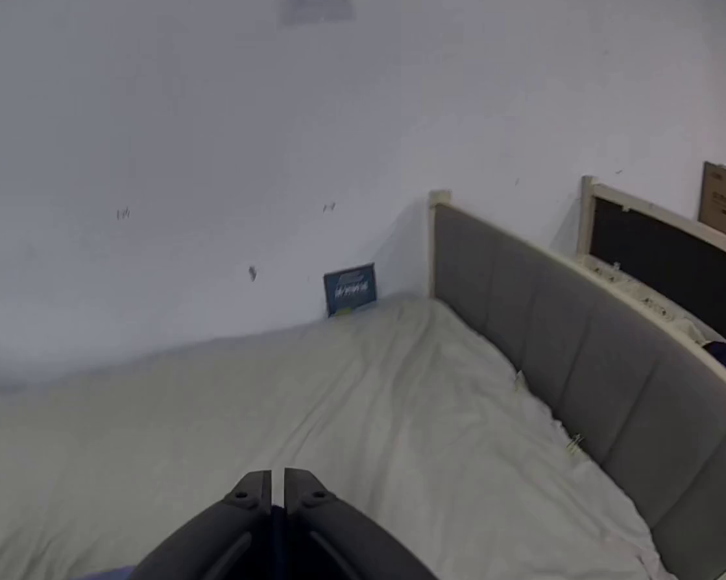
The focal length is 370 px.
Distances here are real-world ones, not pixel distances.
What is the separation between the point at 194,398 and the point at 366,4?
4.086ft

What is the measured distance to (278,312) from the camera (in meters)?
1.223

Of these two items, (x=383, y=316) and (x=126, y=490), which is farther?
(x=383, y=316)

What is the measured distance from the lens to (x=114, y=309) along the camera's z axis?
1.013 m

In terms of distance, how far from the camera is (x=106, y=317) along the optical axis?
3.313ft

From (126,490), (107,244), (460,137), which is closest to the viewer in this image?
(126,490)

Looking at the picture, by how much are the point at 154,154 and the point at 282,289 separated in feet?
1.935

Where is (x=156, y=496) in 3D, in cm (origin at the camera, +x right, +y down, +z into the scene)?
(-39.0, 40.8, 56.1)

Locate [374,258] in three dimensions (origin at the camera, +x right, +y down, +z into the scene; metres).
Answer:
(0.041, -0.106, 1.263)

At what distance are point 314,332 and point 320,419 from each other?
372mm

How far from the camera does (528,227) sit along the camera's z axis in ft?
4.725

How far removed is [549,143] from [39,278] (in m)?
1.928

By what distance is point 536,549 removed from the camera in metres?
0.458

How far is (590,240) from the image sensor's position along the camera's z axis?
1523 millimetres

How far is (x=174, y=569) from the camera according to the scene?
51 mm

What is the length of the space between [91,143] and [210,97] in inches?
14.74

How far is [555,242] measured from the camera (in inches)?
60.03

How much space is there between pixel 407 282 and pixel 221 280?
655 mm

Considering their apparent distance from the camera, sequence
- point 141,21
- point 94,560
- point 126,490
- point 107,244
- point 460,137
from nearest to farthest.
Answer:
1. point 94,560
2. point 126,490
3. point 141,21
4. point 107,244
5. point 460,137

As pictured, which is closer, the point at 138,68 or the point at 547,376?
the point at 547,376

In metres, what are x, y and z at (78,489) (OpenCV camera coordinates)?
(-0.594, 0.433, 0.543)

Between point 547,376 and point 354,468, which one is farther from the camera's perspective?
point 547,376

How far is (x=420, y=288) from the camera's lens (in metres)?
1.293
